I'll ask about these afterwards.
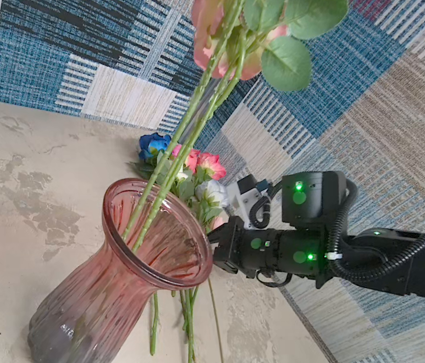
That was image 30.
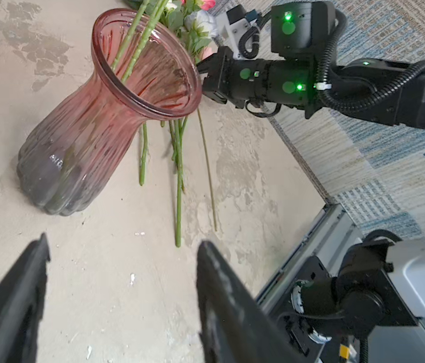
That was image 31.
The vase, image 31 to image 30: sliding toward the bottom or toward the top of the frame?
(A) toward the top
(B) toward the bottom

(B)

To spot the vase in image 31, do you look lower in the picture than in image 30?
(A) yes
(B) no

(B)

